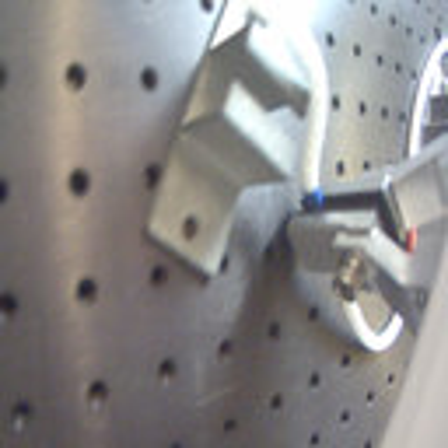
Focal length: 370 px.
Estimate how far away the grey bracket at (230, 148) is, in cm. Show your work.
Actual size ≈ 3.8 cm
Endpoints: (178, 129), (293, 172)
Apparent size = √((293 − 178)² + (172 − 129)²) = 123 px
Depth = focal length × actual size / apparent size = 370 × 3.8 / 123 = 11.4 cm
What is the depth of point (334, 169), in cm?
16.7
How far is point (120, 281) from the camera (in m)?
0.108
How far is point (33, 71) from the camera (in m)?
0.091
